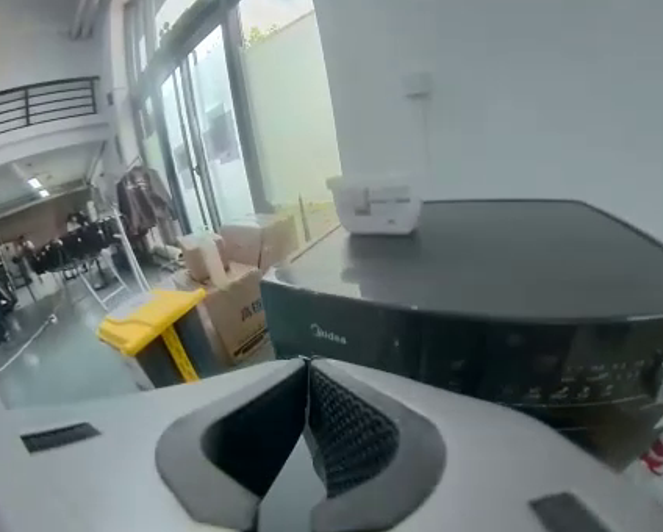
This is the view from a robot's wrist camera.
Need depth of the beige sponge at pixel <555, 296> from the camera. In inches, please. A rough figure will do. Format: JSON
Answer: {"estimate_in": null}
